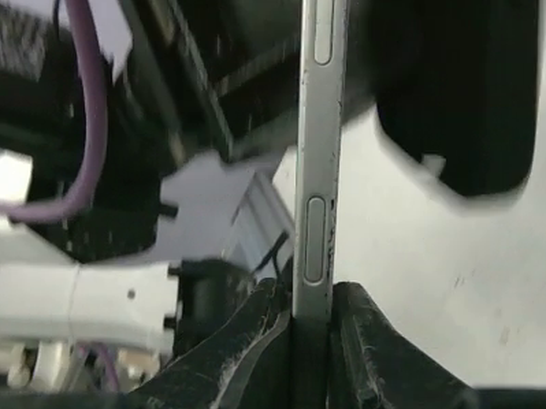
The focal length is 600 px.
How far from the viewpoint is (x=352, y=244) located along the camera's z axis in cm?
57.7

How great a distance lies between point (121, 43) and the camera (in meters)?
0.692

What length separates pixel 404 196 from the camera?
0.521 metres

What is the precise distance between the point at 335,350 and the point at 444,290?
0.354m

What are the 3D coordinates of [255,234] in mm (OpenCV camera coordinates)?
(-21, 39, 777)

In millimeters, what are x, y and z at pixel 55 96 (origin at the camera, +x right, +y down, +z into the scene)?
(-96, -48, 273)

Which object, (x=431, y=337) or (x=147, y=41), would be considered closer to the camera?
(x=147, y=41)

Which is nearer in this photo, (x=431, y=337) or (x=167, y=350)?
(x=431, y=337)

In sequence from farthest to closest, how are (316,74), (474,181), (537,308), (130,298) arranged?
(130,298)
(537,308)
(474,181)
(316,74)

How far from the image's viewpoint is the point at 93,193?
12.21 inches

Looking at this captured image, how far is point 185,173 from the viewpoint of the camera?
798 mm

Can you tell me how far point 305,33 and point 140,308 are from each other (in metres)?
0.416

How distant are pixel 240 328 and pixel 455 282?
36.4 cm

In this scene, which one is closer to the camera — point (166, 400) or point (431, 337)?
point (166, 400)

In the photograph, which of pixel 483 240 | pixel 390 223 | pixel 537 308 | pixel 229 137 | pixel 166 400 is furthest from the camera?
pixel 390 223

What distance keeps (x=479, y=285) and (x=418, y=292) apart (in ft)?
0.217

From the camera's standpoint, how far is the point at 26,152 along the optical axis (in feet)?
0.959

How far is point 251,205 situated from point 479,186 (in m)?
0.683

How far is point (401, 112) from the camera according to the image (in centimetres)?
17.0

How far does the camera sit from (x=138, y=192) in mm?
325

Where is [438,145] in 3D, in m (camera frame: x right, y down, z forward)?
(0.043, -0.015, 0.151)

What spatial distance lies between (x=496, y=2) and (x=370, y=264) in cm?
43.2

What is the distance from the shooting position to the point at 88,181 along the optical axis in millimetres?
295
